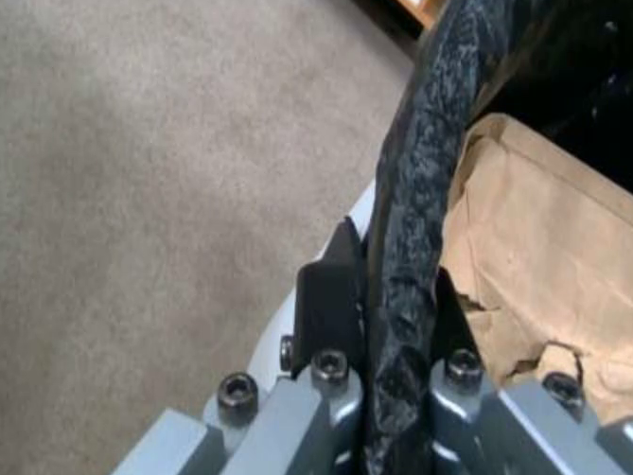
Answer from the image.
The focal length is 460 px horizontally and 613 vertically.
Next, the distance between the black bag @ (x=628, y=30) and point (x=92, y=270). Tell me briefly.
~573 millimetres
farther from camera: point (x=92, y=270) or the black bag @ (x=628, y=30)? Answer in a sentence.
That would be point (x=92, y=270).
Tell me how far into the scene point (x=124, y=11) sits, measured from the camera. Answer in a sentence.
It's roughly 877 millimetres from the lens.
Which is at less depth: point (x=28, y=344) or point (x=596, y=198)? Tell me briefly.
Point (x=596, y=198), I think.
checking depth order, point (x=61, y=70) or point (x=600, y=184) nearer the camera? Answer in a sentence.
The closer one is point (x=600, y=184).
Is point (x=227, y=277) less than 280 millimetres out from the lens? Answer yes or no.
no
